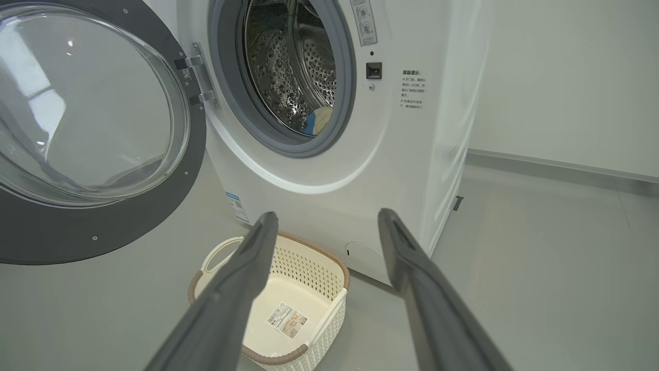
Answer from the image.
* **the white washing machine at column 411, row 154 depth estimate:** 36 cm
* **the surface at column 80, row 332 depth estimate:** 57 cm
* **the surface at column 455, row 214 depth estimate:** 76 cm
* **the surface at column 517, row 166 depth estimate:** 92 cm
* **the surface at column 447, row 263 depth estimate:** 62 cm
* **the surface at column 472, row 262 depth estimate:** 61 cm
